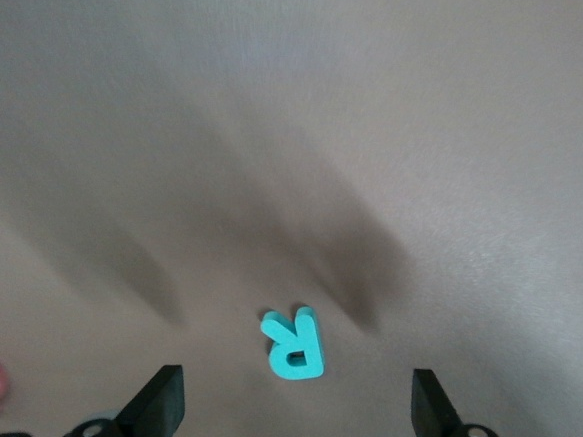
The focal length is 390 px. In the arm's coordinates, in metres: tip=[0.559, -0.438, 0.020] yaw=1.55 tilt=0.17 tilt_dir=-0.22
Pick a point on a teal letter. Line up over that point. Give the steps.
Teal letter: at (296, 359)
Spot straight below the gripper: (302, 361)
Offset right in the picture ≈ -0.003 m
Offset up in the picture ≈ -0.001 m
Picture right, in the arm's axes = (cos(yaw), sin(yaw)) = (cos(1.55), sin(1.55)) = (0.021, 1.000)
Picture up, in the arm's axes = (-sin(yaw), cos(yaw)) = (-1.000, 0.021)
Move = offset right × picture right + offset up × picture up = -0.003 × (0.021, 1.000) + (-0.001) × (-1.000, 0.021) = (0.001, -0.003) m
Goal = tip + move = (0.559, -0.438) + (0.001, -0.003) = (0.560, -0.441) m
Length of the move = √(0.001² + (-0.003)²) = 0.003 m
Lined up to begin with (within 0.02 m)? 0.003 < 0.02, so yes
